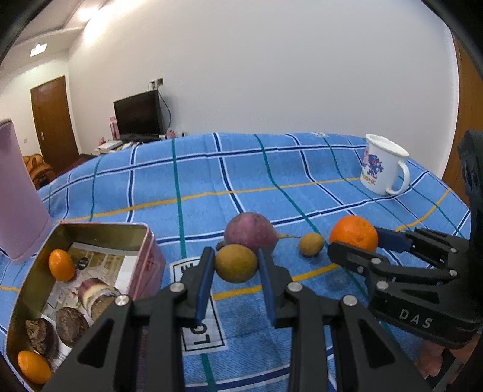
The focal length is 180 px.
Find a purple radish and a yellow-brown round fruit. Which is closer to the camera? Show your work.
Purple radish: at (250, 231), depth: about 15.3 cm
Yellow-brown round fruit: at (236, 262), depth: about 10.8 cm
Depths: 10.8 < 15.3
Closer to the camera: yellow-brown round fruit
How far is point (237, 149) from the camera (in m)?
0.31
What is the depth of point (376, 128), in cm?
86.9
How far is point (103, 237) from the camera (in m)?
0.17
